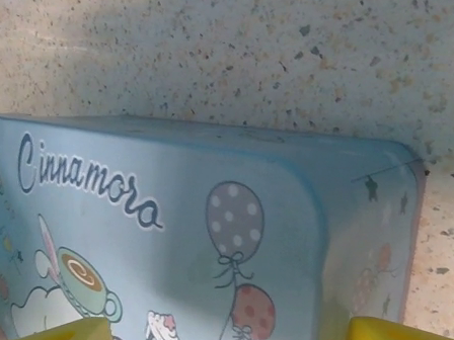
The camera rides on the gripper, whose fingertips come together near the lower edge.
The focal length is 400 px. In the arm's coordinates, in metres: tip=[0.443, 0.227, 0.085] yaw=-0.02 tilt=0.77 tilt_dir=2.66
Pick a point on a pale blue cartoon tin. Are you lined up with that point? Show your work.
Pale blue cartoon tin: pixel (228, 248)
Where the gripper would land if lowered straight down: (228, 336)
Offset right in the image ≈ 0.004 m
Offset up in the image ≈ 0.023 m
Image right, in the arm's axes = (cos(yaw), sin(yaw)) = (cos(-0.02), sin(-0.02)) = (1.000, -0.020)
Image up, in the arm's axes = (-sin(yaw), cos(yaw)) = (0.020, 1.000)
Move = offset right · image right + offset up · image up = 0.004 · (1.000, -0.020) + 0.023 · (0.020, 1.000) = (0.004, 0.023) m
Target = tip + move = (0.443, 0.227) + (0.004, 0.023) = (0.447, 0.250) m
Distance to move = √(0.004² + 0.023²) = 0.023 m
Lined up (within 0.02 m)? 0.023 ≥ 0.02, so no
